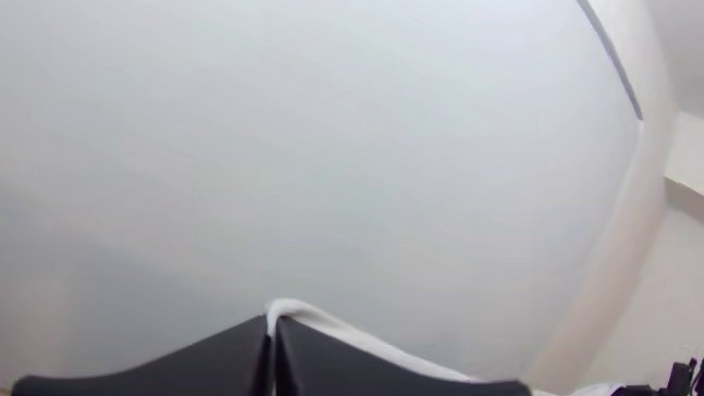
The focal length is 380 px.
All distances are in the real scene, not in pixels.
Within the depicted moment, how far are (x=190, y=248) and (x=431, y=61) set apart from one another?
0.468 m

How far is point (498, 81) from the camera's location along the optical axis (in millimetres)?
658

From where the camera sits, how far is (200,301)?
0.507 meters

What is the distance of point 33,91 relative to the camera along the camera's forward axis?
323 millimetres

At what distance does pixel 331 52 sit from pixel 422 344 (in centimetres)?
60.7

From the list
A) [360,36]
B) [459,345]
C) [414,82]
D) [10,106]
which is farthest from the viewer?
[459,345]

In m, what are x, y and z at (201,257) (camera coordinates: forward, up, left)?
(0.489, -0.082, 0.208)

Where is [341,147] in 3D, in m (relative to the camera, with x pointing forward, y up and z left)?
(0.541, 0.073, 0.015)

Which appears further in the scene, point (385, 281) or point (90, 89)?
point (385, 281)

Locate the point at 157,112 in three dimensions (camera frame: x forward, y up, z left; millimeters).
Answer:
(410, 111, 234)

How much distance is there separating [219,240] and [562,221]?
0.847 m

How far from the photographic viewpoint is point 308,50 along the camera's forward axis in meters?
0.480

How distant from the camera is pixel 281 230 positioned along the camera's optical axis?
534 mm

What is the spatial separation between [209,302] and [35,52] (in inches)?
17.11

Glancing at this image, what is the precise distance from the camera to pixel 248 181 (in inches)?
19.32

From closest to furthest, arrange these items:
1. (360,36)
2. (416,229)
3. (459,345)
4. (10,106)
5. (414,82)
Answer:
1. (10,106)
2. (360,36)
3. (414,82)
4. (416,229)
5. (459,345)

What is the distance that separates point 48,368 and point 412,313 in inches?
26.70

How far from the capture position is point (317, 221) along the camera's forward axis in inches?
21.89

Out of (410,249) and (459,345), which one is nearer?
(410,249)

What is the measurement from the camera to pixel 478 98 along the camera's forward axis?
25.26 inches

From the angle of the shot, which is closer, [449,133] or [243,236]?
[243,236]

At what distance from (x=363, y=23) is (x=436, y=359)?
0.715m

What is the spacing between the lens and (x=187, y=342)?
1.685ft
